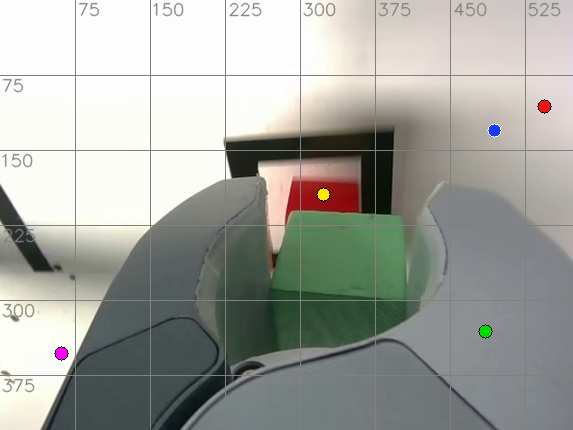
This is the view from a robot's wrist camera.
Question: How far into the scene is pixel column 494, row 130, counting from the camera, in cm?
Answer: 23 cm

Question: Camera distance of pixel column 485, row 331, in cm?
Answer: 6 cm

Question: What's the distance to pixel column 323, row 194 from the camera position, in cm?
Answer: 25 cm

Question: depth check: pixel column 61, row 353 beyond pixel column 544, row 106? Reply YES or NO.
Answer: YES

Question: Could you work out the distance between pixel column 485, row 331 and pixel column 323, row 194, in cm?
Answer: 19 cm

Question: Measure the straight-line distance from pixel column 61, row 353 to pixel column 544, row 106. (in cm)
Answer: 45 cm

